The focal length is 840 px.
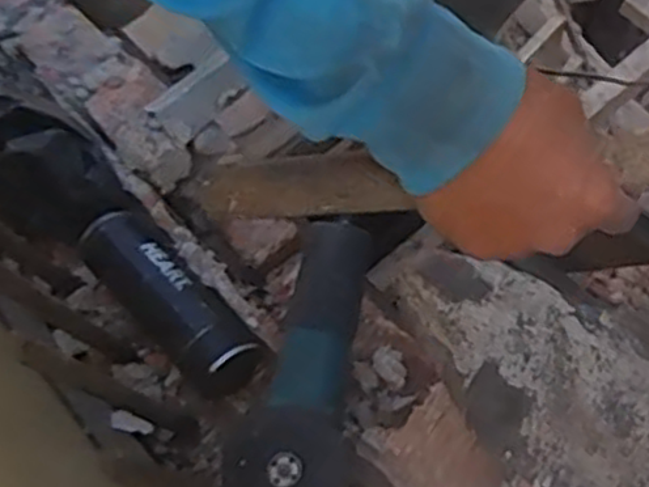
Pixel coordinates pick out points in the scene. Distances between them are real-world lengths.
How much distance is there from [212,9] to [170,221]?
0.63 m

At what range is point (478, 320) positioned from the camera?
543 millimetres

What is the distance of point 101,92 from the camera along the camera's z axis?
1.09m

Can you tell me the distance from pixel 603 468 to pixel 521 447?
0.195 ft

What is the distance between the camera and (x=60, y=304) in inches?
37.30

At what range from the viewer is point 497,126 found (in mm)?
333

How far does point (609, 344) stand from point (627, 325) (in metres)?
0.02

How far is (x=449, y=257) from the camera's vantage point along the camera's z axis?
569 millimetres

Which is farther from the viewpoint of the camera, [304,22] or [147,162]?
[147,162]

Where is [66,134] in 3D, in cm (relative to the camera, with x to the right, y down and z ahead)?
(-25.8, -11.3, 93.8)

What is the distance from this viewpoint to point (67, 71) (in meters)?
1.13

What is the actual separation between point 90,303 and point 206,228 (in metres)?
0.15

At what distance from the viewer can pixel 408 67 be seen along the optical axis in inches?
12.46

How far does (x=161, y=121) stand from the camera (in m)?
0.94

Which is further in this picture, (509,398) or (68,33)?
(68,33)

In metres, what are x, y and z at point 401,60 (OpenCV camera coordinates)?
(0.029, -0.068, 0.313)

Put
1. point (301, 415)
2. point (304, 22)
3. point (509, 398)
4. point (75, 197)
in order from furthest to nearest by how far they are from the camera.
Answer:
point (75, 197)
point (301, 415)
point (509, 398)
point (304, 22)

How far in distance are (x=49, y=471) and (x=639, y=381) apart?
23.97 inches

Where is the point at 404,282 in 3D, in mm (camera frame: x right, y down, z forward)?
(58, 27, 592)

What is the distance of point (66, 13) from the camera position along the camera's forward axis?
1262mm

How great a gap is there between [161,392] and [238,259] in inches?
6.20

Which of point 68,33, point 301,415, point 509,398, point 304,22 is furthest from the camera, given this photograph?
point 68,33

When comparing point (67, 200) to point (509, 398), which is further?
point (67, 200)
